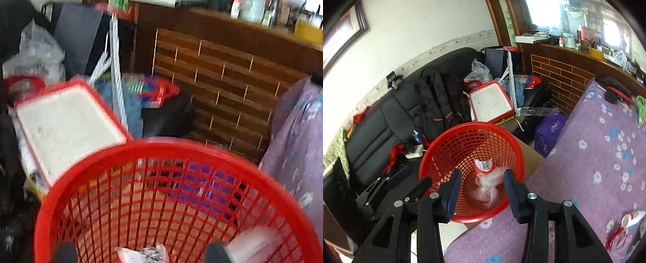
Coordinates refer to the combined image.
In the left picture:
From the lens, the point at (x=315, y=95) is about 0.596 meters away.
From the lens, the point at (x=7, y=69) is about 0.813 meters away.
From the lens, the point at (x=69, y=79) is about 0.978 meters away.
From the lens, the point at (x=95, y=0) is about 1.255 meters away.
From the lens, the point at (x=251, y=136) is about 1.056 meters away.
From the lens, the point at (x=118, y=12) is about 1.068 meters away.
